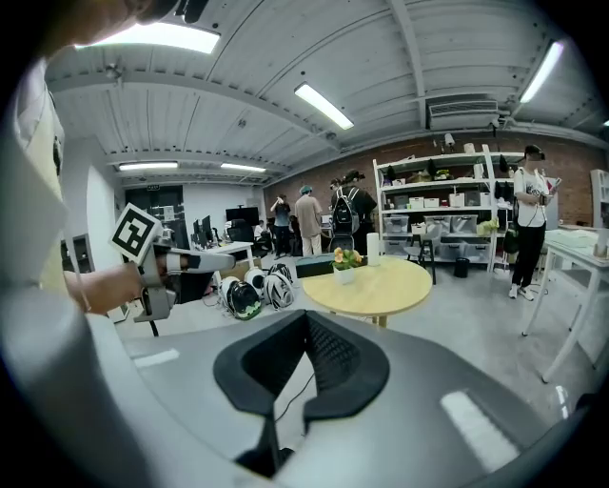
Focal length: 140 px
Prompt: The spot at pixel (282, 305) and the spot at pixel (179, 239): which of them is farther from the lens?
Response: spot at pixel (179, 239)

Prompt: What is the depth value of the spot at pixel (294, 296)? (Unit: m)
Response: 1.86

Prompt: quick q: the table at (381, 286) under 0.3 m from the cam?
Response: No

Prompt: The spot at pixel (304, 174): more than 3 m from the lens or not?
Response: Yes

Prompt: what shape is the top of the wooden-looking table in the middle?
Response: the tabletop is round.

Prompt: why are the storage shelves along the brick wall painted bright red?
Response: they're not red, they're white.

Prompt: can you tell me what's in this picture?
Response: it's a wide fisheye view of a workshop-like room with several people standing around, tables, loaded shelves and a gripper in the foreground.

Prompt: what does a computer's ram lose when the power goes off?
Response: the data stored in it

